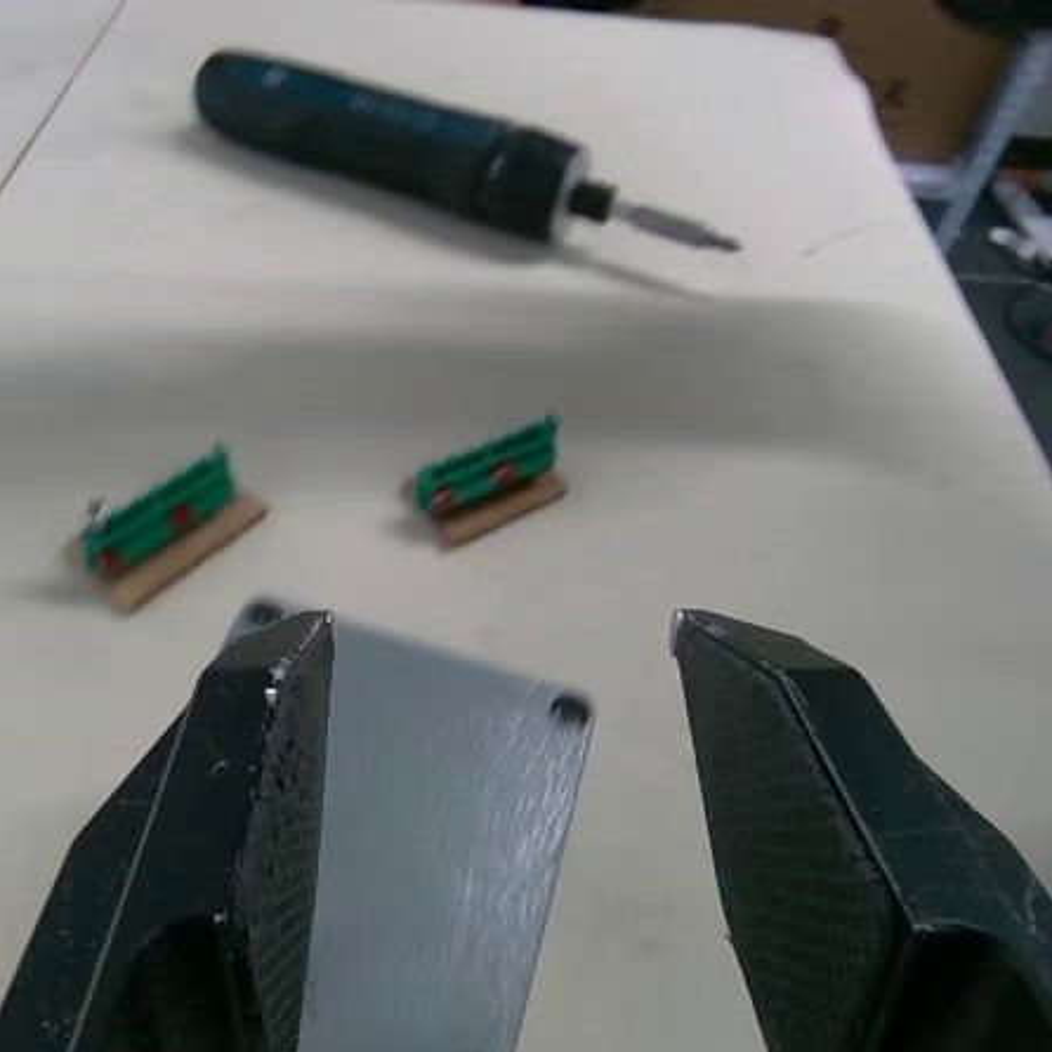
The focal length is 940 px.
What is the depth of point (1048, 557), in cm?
29.0
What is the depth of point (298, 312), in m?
0.339
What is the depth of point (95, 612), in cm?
24.9
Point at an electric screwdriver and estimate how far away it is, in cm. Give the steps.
Location: (515, 178)
Edge pixels: (199, 75), (735, 250)
Size in pixels = sqrt((735 - 199)**2 + (250 - 75)**2) = 564 px
Actual size ~ 23.5 cm
Distance = focal length * actual size / size in pixels = 940 * 23.5 / 564 = 39.2 cm
